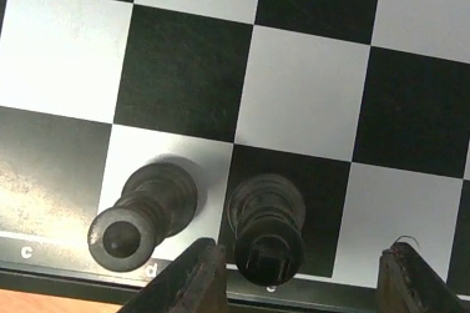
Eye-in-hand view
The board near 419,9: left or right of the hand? Pretty sure it's right.
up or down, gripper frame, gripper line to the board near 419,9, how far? A correction of 3.6 cm up.
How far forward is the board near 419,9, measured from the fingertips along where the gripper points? 5.9 cm more.
